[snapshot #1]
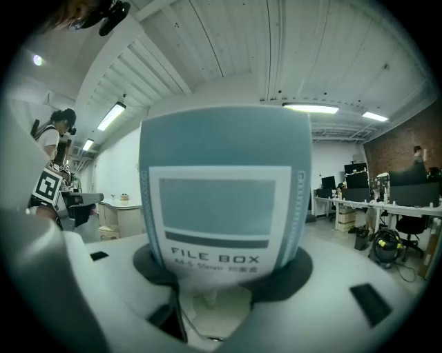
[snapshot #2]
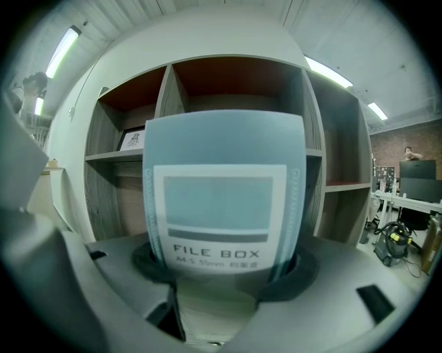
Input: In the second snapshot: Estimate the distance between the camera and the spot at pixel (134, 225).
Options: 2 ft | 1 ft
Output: 1 ft
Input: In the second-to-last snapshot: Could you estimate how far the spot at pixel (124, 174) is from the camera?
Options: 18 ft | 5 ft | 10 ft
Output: 5 ft
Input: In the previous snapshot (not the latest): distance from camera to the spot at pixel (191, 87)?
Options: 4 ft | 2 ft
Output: 4 ft
